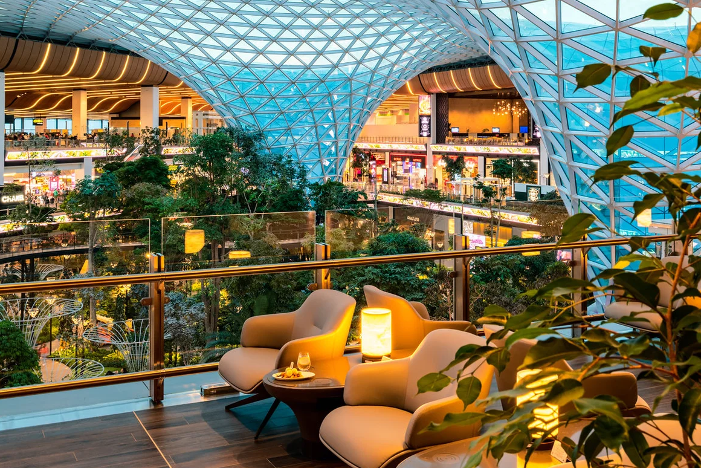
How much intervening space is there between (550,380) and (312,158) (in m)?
47.7

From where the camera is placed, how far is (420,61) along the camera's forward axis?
148ft

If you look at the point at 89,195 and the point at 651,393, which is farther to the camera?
the point at 89,195

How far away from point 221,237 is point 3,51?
114 feet

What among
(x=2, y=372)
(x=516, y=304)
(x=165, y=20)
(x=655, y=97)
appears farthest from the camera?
(x=165, y=20)

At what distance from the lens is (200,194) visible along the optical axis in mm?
31610

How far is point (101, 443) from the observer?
20.9 feet

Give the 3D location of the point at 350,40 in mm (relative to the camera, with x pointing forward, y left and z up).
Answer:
(40317, 8, 9765)

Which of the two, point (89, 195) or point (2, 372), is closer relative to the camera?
point (2, 372)

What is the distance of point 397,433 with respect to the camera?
17.3 feet

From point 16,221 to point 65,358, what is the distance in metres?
16.7

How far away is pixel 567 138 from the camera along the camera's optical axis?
25.5 m

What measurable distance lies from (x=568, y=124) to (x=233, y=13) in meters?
17.8

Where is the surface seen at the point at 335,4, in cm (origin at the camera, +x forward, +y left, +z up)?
(3574, 66, 1028)

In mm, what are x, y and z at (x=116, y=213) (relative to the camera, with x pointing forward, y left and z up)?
(31536, 9233, 818)

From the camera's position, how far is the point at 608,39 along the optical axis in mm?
21601

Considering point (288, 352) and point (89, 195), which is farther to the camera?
point (89, 195)

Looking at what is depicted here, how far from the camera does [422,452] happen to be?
4926mm

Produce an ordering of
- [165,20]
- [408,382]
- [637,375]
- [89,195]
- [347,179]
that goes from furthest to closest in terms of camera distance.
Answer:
[347,179]
[165,20]
[89,195]
[408,382]
[637,375]

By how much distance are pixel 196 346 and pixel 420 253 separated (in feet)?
7.93

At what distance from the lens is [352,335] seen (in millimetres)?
8366

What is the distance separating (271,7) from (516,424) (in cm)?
3608

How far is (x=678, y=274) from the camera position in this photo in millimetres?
1817
